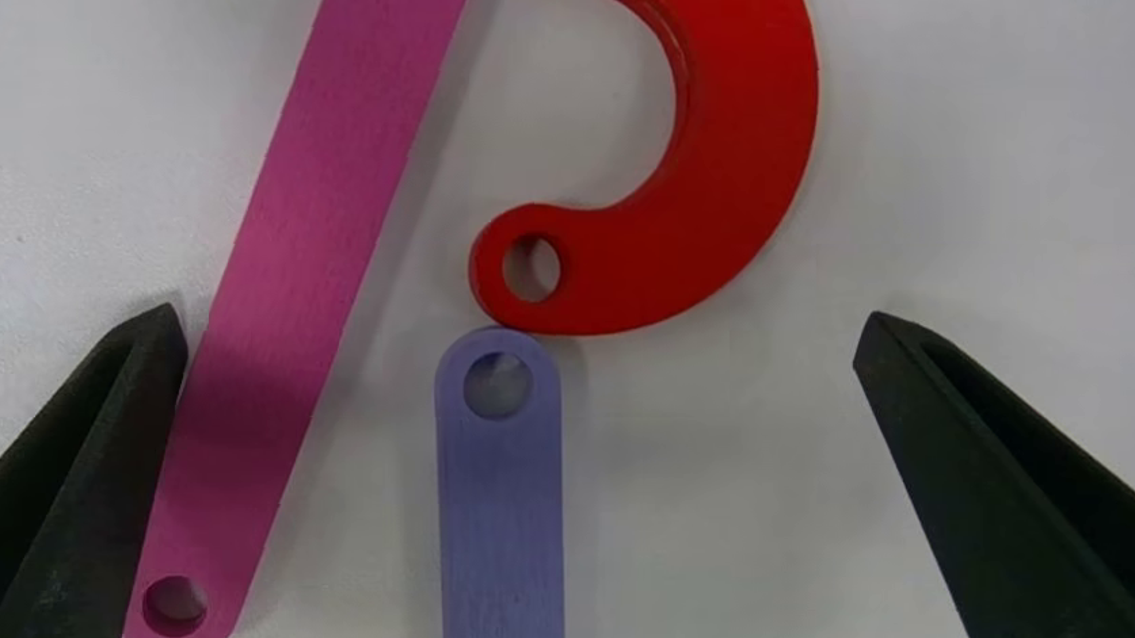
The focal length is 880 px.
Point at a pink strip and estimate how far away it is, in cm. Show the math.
Pixel: (236, 375)
Endpoints: (235, 243), (356, 288)
Span in the image = sqrt((356 - 235)**2 + (288 - 243)**2) = 129 px
True span ~ 1.8 cm
Depth = focal length * true span / span in the image = 880 * 1.8 / 129 = 12.3 cm
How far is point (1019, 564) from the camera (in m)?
0.086
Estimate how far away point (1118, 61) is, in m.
0.139
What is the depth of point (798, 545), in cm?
14.0
